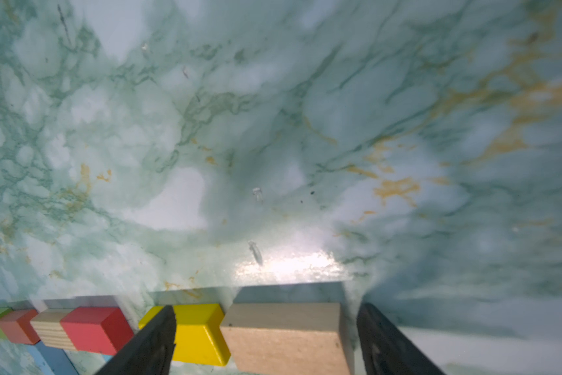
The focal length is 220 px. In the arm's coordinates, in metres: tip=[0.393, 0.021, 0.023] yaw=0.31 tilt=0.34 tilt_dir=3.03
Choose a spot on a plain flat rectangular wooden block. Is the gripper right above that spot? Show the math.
Plain flat rectangular wooden block: pixel (286, 340)
Going straight down, the gripper lands at: (273, 292)
Offset right in the picture ≈ 0.011 m
Offset up in the picture ≈ -0.010 m
Picture right, in the arm's axes = (cos(yaw), sin(yaw)) = (cos(0.31), sin(0.31)) = (0.952, 0.305)
Picture up, in the arm's axes = (-sin(yaw), cos(yaw)) = (-0.305, 0.952)
Move = offset right · picture right + offset up · picture up = 0.011 · (0.952, 0.305) + (-0.010) · (-0.305, 0.952) = (0.014, -0.006) m
Goal = tip + move = (0.393, 0.021) + (0.014, -0.006) = (0.407, 0.015) m
Distance to move = √(0.014² + (-0.006)²) = 0.015 m
Lined up (within 0.02 m)? 0.015 < 0.02, so yes
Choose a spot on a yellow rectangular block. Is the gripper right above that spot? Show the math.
Yellow rectangular block: pixel (198, 337)
Going straight down, the gripper lands at: (273, 292)
Offset right in the picture ≈ -0.037 m
Offset up in the picture ≈ -0.028 m
Picture right, in the arm's axes = (cos(yaw), sin(yaw)) = (cos(0.31), sin(0.31)) = (0.952, 0.305)
Picture up, in the arm's axes = (-sin(yaw), cos(yaw)) = (-0.305, 0.952)
Move = offset right · picture right + offset up · picture up = -0.037 · (0.952, 0.305) + (-0.028) · (-0.305, 0.952) = (-0.027, -0.038) m
Goal = tip + move = (0.393, 0.021) + (-0.027, -0.038) = (0.366, -0.017) m
Distance to move = √((-0.027)² + (-0.038)²) = 0.047 m
Lined up (within 0.02 m)? 0.047 ≥ 0.02, so no
